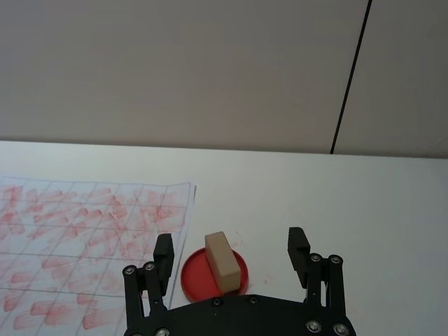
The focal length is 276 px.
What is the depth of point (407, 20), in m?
0.338
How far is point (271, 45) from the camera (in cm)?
36.5
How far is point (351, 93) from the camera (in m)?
0.403
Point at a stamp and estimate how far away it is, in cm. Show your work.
Pixel: (221, 261)
Endpoints: (212, 233), (234, 290)
Span in pixels = sqrt((234 - 212)**2 + (290 - 233)**2) = 61 px
Physical span ~ 5.4 cm
Depth = focal length * physical span / span in pixels = 276 * 5.4 / 61 = 24.4 cm
